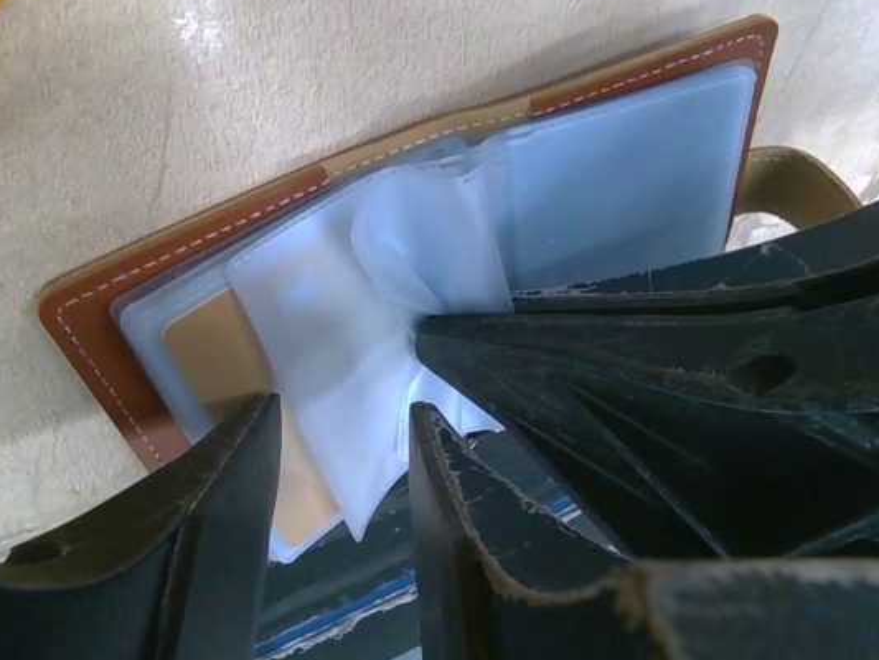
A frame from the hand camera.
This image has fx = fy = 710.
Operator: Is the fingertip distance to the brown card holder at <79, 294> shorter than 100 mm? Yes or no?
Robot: Yes.
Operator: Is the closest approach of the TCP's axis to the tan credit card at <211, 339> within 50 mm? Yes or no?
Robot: Yes.
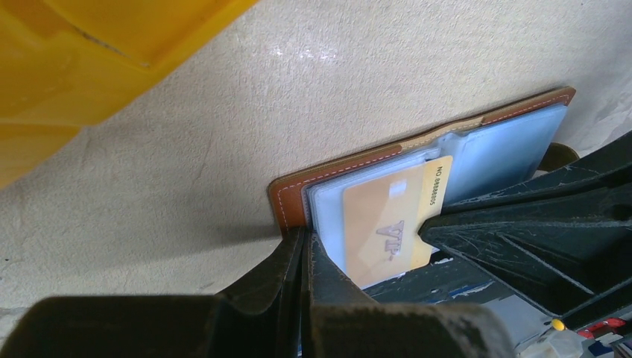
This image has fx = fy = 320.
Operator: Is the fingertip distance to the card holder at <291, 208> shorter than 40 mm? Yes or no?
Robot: Yes.
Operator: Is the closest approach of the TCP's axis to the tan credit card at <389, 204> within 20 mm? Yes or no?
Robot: No.
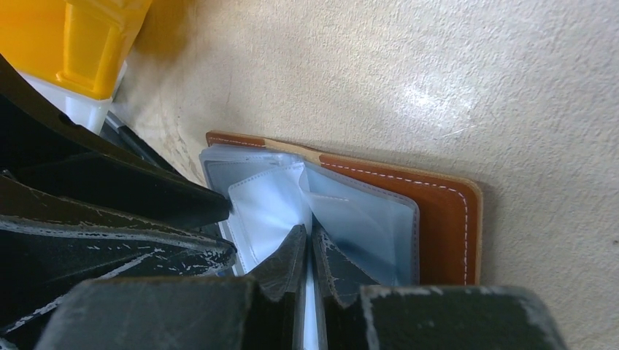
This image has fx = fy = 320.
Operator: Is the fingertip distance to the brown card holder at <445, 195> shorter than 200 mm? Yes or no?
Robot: Yes.
